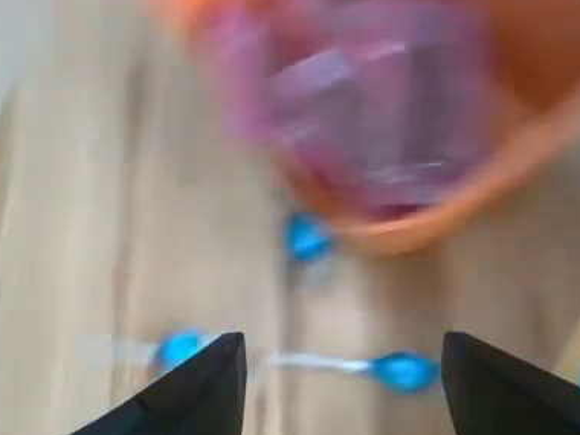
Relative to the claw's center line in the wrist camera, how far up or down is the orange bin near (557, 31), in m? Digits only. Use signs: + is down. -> -0.077
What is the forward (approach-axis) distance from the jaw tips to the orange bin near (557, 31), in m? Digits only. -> 0.143
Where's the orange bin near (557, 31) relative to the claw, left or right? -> right
